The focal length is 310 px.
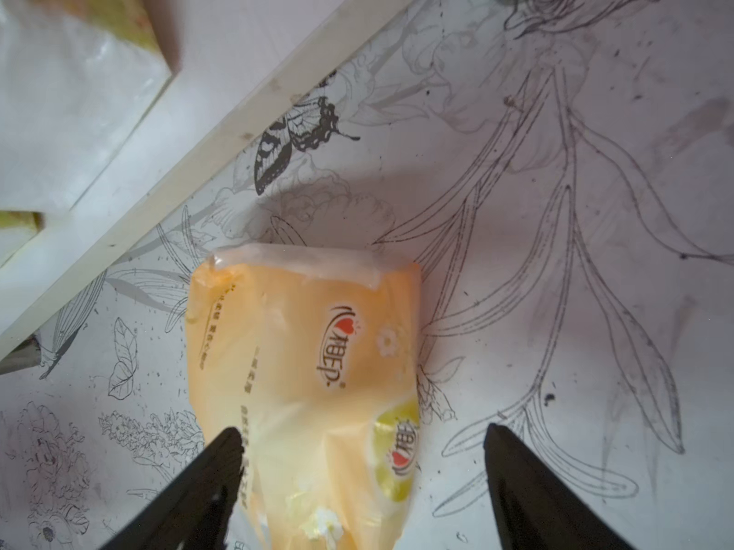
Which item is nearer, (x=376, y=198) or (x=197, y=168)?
(x=197, y=168)

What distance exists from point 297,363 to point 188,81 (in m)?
0.10

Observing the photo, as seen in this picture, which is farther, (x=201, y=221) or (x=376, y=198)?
(x=201, y=221)

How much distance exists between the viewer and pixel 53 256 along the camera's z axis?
0.491 feet

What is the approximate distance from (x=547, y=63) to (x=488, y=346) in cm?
10.4

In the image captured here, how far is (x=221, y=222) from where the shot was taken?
0.19 meters

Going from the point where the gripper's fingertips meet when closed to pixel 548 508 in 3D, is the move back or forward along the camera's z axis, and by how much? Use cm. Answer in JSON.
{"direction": "back", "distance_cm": 2.9}

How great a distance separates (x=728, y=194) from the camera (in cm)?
9.9

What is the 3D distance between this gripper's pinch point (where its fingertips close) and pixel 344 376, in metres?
0.02

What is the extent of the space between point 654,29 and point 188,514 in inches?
7.38

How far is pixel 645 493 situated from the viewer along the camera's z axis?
0.375 feet

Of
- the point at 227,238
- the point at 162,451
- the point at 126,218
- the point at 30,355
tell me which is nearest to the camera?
the point at 126,218

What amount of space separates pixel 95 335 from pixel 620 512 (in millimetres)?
349

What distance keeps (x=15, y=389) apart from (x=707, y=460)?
1.765ft

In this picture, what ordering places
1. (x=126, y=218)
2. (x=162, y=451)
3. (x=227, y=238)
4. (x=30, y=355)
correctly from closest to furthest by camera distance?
(x=126, y=218), (x=227, y=238), (x=162, y=451), (x=30, y=355)

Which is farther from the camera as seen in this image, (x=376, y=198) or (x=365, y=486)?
(x=376, y=198)

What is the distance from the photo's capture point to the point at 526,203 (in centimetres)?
12.1

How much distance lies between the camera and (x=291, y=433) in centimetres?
12.0

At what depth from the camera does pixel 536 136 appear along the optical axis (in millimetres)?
118

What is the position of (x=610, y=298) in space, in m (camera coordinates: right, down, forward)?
(0.089, 0.008, 0.113)

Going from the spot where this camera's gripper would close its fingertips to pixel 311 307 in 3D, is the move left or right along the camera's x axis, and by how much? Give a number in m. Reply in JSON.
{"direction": "left", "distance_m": 0.020}

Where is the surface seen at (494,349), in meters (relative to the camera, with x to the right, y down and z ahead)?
(0.053, 0.029, 0.130)

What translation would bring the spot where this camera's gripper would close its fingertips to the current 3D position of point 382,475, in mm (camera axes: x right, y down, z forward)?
(6, 20, 21)

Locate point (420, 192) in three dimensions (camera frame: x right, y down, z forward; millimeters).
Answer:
(24, -34, 137)

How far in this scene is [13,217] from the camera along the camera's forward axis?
0.457 ft

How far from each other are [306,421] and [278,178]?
0.377ft

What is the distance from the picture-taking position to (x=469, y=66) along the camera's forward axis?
12.5 centimetres
